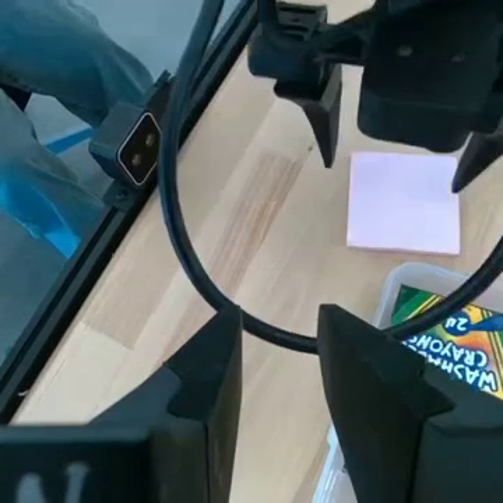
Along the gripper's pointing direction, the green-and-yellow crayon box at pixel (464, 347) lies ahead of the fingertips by 0.115 metres.
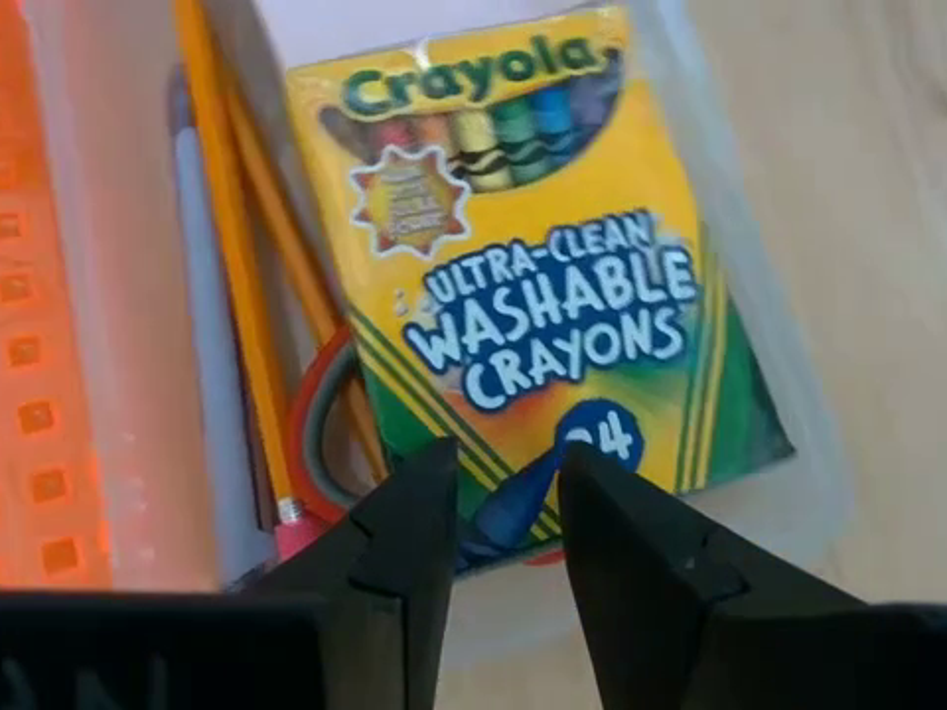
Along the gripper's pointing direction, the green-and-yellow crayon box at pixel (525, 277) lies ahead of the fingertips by 0.016 metres.
